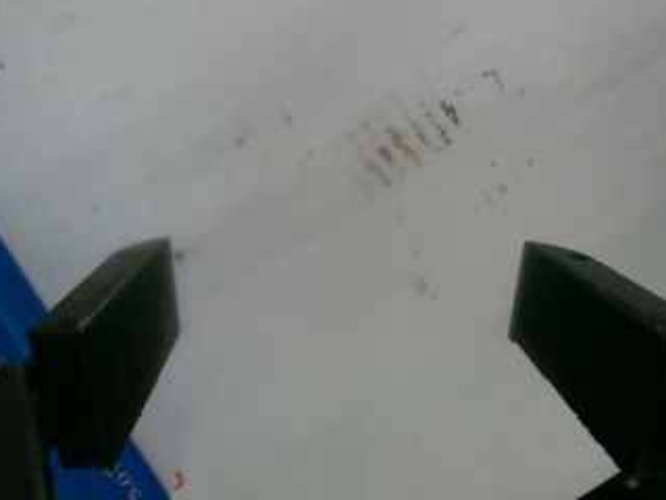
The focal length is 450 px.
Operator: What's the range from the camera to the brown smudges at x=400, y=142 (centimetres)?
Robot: 26.9cm
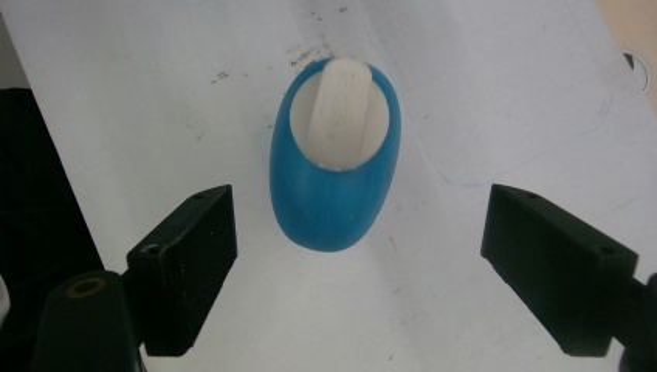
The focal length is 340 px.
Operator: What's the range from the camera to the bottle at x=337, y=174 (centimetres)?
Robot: 12.0cm
